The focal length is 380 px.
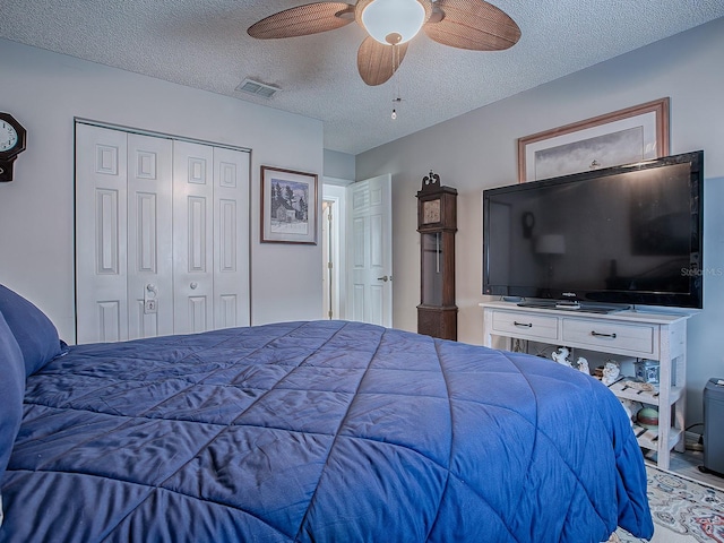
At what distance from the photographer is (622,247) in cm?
236

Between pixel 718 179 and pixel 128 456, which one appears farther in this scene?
pixel 718 179

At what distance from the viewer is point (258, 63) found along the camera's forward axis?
107 inches

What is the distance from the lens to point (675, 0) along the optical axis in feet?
6.72

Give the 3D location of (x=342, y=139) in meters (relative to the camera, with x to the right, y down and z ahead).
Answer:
(-0.22, -1.49, 4.34)

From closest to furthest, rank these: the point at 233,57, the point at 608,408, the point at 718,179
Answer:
1. the point at 608,408
2. the point at 718,179
3. the point at 233,57

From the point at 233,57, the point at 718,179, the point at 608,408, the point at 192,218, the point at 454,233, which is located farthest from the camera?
the point at 454,233

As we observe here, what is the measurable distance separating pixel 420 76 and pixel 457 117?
0.93m

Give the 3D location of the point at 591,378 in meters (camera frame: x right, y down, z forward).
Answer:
(0.72, 0.34, 1.21)

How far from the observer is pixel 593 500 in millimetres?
1007

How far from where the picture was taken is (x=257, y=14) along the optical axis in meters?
2.18

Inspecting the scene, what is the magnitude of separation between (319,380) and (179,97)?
289cm

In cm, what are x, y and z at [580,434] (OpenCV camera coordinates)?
(57, 43, 100)

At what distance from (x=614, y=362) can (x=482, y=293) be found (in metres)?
1.11

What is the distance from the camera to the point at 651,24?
2252mm

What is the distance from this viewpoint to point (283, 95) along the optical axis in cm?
323

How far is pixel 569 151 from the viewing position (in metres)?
2.85

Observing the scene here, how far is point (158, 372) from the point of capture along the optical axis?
120 centimetres

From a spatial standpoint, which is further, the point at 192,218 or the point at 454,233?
the point at 454,233

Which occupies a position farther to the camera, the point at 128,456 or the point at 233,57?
the point at 233,57

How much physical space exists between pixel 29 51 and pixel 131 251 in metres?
1.40

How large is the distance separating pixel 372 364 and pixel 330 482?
0.61m

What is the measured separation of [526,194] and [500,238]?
389mm
